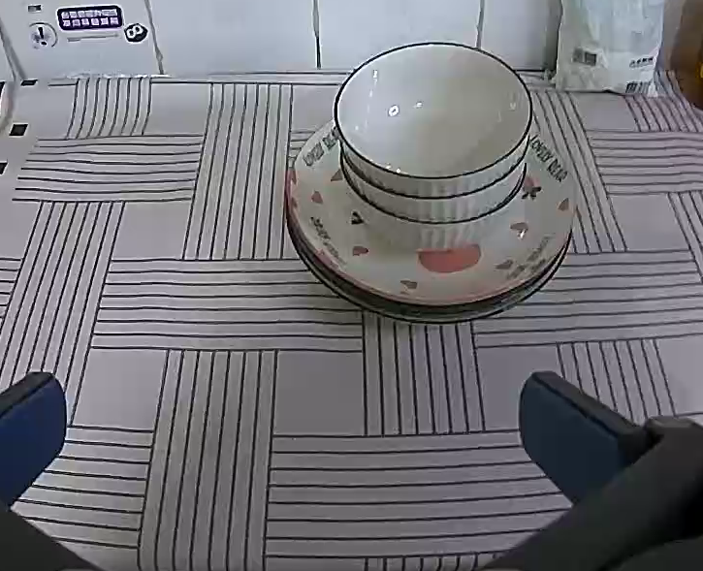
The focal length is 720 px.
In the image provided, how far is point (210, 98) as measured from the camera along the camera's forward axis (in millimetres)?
630

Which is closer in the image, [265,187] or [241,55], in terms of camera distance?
[265,187]

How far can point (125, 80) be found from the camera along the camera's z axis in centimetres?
62.2

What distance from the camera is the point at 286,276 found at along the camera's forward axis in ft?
1.660

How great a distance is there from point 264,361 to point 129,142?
0.252m

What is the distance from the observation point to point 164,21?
2.007ft

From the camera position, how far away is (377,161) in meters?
0.430

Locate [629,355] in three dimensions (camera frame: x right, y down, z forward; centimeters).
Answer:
(18.8, 5.0, 46.3)

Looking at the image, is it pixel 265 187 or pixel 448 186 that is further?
pixel 265 187

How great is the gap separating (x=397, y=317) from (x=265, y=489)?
13.1cm

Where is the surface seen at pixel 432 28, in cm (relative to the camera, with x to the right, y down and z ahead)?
(7.8, -23.4, 63.3)

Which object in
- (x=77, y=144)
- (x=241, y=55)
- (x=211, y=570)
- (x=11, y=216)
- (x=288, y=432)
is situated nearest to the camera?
(x=211, y=570)

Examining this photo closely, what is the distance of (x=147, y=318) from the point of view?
0.483 metres

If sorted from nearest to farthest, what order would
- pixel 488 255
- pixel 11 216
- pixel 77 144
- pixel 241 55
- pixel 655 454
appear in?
pixel 655 454 < pixel 488 255 < pixel 11 216 < pixel 77 144 < pixel 241 55

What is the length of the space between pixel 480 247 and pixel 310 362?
0.458ft

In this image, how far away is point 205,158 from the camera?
22.88 inches

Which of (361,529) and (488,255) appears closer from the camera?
(361,529)

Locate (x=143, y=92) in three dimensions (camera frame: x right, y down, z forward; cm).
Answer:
(-19.1, -17.7, 63.2)

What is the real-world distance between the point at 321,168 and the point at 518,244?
15.3 centimetres

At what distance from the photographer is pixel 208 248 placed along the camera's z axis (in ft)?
1.710

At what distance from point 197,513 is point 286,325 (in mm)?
141

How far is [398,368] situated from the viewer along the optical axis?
18.13 inches

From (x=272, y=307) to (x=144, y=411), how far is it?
0.112m
